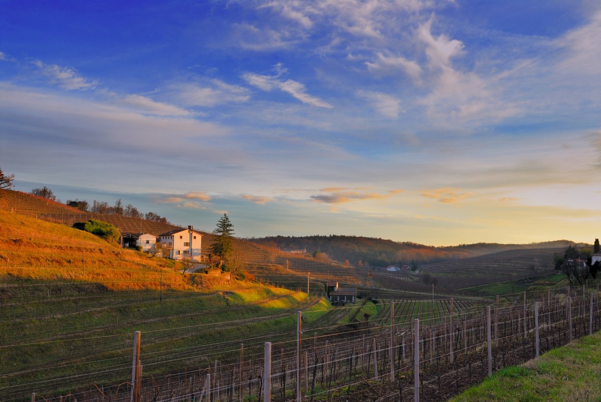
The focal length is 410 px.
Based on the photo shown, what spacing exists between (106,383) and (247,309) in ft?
71.7

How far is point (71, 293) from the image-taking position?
35594mm

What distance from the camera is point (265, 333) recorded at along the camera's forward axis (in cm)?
3778

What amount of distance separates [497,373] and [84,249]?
1849 inches

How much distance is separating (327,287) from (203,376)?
177ft

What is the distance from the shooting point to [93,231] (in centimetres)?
6191

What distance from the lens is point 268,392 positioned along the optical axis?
20.9ft

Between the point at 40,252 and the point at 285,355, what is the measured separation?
26.8 metres

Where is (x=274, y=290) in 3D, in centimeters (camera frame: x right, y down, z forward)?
(-364, 1260, 5812)

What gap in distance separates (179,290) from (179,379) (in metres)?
20.9

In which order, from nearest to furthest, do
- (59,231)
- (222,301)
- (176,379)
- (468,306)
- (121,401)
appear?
1. (121,401)
2. (176,379)
3. (222,301)
4. (59,231)
5. (468,306)

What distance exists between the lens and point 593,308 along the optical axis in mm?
23672

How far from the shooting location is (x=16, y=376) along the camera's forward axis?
22.7 meters

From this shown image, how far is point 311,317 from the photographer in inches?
1916

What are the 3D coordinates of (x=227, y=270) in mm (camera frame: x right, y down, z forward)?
(-10963, 10516, 62031)

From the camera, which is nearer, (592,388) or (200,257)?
(592,388)

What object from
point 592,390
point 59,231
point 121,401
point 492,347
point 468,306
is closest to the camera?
point 592,390

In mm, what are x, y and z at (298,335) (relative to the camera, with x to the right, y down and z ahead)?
(-42, 3352, 10227)

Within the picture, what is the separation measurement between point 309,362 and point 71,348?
16132 mm

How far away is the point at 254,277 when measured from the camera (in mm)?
71250

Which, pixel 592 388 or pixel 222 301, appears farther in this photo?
pixel 222 301

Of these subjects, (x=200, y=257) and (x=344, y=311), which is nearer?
(x=344, y=311)

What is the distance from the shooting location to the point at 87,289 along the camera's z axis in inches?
1470
